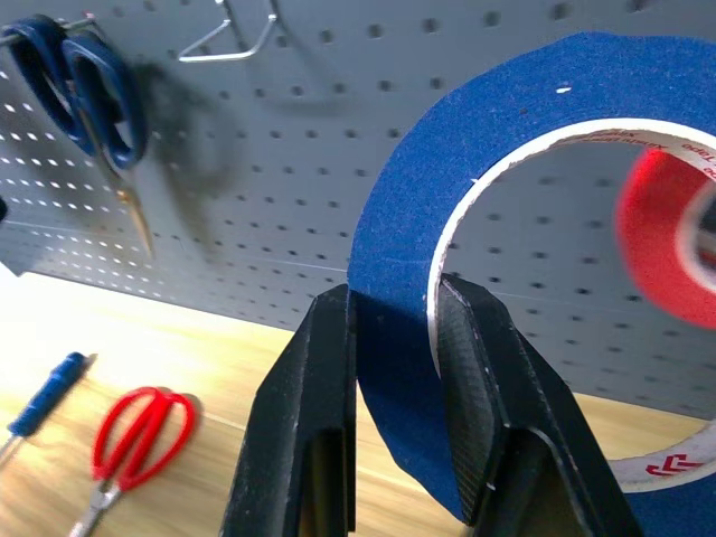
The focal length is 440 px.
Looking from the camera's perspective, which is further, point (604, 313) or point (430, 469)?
point (604, 313)

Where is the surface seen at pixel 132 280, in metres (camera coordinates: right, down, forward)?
(-0.238, 0.014, 0.474)

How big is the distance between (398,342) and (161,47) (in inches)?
9.28

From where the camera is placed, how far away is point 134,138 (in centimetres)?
27.0

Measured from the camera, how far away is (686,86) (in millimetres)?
88

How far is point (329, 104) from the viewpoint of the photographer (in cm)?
23.4

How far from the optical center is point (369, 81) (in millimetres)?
217

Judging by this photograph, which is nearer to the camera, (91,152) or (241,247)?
(91,152)

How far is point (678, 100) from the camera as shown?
89 millimetres

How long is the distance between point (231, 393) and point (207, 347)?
0.204 ft

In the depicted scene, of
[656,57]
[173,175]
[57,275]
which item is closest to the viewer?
[656,57]

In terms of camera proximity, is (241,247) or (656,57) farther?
(241,247)

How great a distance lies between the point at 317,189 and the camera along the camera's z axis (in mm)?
281

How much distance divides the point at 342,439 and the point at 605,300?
248 millimetres

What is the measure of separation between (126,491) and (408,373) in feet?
1.153

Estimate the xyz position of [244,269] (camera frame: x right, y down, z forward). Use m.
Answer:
(-0.092, 0.001, 0.375)

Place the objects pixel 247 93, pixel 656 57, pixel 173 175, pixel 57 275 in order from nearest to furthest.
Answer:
1. pixel 656 57
2. pixel 247 93
3. pixel 173 175
4. pixel 57 275

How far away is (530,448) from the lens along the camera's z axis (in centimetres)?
6.1

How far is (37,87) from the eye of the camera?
0.819ft

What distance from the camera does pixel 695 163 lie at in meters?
0.100

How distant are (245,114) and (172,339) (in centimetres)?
27.1

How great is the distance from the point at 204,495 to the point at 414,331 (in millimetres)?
309

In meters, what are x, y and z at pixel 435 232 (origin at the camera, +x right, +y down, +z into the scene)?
(0.018, -0.008, 0.095)
